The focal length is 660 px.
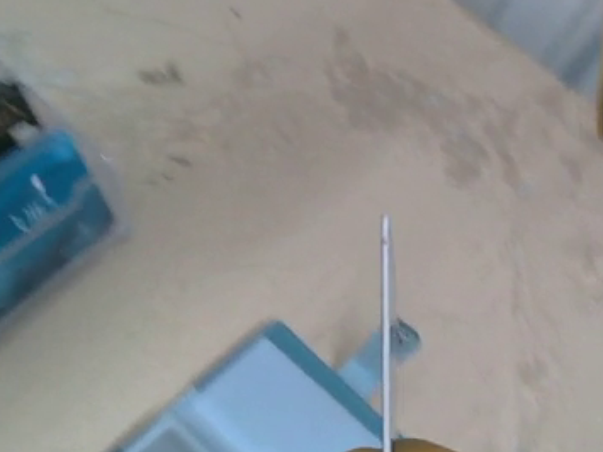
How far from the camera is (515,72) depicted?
1.970ft

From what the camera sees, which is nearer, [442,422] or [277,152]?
[442,422]

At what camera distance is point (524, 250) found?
46.3cm

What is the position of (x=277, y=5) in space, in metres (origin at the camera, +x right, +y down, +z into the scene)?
(-0.018, -0.180, 0.548)

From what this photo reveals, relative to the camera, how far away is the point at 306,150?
45.8cm

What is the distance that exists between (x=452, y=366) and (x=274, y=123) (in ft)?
0.668

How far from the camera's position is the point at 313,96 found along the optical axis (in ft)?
1.620

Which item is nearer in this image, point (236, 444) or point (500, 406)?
point (236, 444)

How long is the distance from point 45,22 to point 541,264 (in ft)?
1.231

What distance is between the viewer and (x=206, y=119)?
44.7 cm

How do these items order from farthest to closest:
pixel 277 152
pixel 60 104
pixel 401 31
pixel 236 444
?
1. pixel 401 31
2. pixel 277 152
3. pixel 60 104
4. pixel 236 444

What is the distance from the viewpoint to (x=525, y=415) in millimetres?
381

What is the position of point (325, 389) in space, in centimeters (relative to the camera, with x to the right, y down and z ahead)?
(1.3, 8.6, 34.6)

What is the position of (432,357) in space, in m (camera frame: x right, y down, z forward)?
(0.078, 0.078, 0.386)

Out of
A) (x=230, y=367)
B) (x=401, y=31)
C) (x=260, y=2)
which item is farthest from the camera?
(x=401, y=31)

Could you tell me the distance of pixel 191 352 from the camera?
1.137 ft

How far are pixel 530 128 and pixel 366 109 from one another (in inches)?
6.22

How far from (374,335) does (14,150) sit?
211mm

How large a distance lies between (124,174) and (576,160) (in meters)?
0.371

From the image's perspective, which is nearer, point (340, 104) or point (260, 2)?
point (340, 104)

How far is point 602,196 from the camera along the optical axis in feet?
1.740

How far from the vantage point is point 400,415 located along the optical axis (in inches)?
14.07

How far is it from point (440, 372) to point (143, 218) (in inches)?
7.59
